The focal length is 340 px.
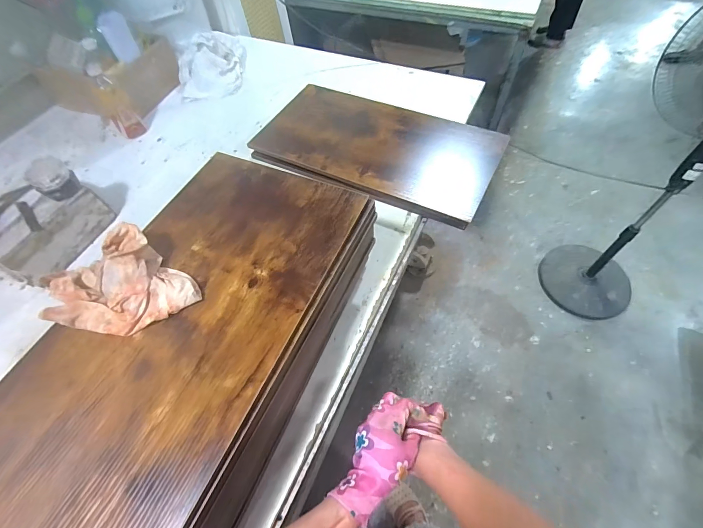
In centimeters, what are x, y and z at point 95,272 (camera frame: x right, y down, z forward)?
(-30.9, 1.0, 41.2)

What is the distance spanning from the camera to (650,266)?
5.308 feet

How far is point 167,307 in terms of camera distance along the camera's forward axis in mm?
405

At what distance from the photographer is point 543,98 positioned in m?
2.332

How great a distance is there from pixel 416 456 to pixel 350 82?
0.968 meters

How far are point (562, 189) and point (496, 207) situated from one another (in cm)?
37.6

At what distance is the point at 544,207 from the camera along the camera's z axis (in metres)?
1.764

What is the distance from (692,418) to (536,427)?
1.958 feet

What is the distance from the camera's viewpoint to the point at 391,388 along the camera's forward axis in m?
1.387

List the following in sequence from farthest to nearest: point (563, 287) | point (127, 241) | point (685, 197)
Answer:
1. point (685, 197)
2. point (563, 287)
3. point (127, 241)

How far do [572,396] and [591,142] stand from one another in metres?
1.468

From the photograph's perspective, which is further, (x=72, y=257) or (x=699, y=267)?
(x=699, y=267)

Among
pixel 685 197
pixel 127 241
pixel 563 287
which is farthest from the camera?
pixel 685 197

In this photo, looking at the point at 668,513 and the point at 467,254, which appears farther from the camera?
the point at 467,254

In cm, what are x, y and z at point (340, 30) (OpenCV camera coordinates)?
(-6.1, -123.9, 181.4)

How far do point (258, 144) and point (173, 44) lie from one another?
1.653 ft

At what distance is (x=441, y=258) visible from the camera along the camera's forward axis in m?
1.631

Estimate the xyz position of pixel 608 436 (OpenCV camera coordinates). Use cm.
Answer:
(94.5, 63.5, 125.5)

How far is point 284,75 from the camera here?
1.016 metres

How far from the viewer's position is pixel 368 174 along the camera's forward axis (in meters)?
0.741

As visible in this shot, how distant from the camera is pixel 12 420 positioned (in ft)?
1.179

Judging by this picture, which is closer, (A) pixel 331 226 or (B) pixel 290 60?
(A) pixel 331 226

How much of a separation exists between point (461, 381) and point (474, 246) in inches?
27.38
